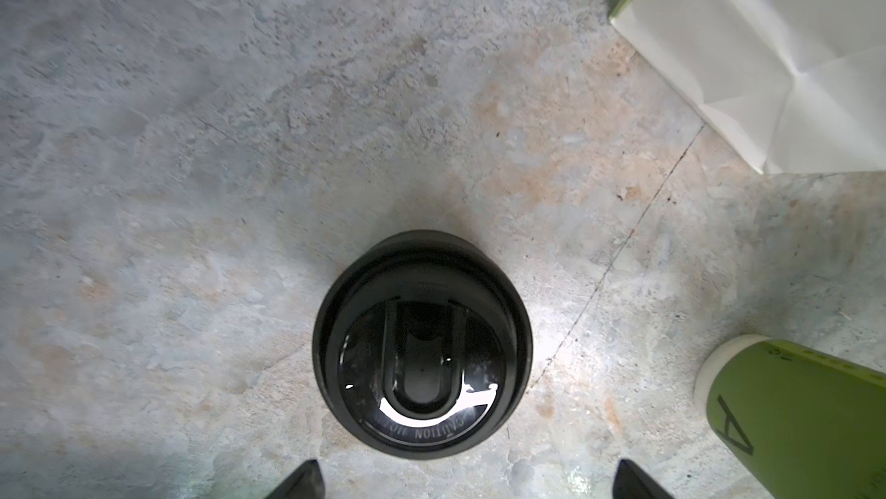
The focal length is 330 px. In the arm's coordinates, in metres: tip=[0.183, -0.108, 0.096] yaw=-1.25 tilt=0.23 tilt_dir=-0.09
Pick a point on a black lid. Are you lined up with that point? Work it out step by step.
Black lid: at (422, 344)
Where the gripper would land: (460, 399)
Gap right in the image ~ -0.014 m
Gap up in the image ~ 0.021 m
Image right, in the arm's axes = (cos(yaw), sin(yaw)) = (cos(-1.25), sin(-1.25)) = (0.315, -0.949)
Image up, in the arm's axes = (-sin(yaw), cos(yaw)) = (0.949, 0.315)
Move = gap right * image right + gap up * image up = -0.014 * (0.315, -0.949) + 0.021 * (0.949, 0.315) = (0.016, 0.020) m
Goal = tip + move = (0.183, -0.108) + (0.016, 0.020) = (0.199, -0.088) m
Distance to move = sqrt(0.016**2 + 0.020**2) = 0.026 m
Lined up (within 0.02 m)? 0.026 >= 0.02, so no
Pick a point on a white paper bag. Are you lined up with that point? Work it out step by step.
White paper bag: at (811, 68)
Where the gripper would land: (460, 399)
Gap right in the image ~ 0.114 m
Gap up in the image ~ 0.108 m
Image right, in the arm's axes = (cos(yaw), sin(yaw)) = (cos(-1.25), sin(-1.25)) = (0.315, -0.949)
Image up, in the arm's axes = (-sin(yaw), cos(yaw)) = (0.949, 0.315)
Move = gap right * image right + gap up * image up = 0.114 * (0.315, -0.949) + 0.108 * (0.949, 0.315) = (0.138, -0.074) m
Goal = tip + move = (0.183, -0.108) + (0.138, -0.074) = (0.321, -0.182) m
Distance to move = sqrt(0.138**2 + (-0.074)**2) = 0.157 m
Lined up (within 0.02 m)? 0.157 >= 0.02, so no
